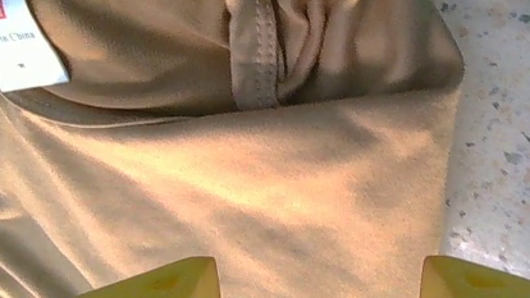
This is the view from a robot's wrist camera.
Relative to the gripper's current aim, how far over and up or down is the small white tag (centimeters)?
9.5 centimeters to the left / 1.9 centimeters up
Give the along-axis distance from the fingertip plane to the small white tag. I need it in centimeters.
7.6 centimeters
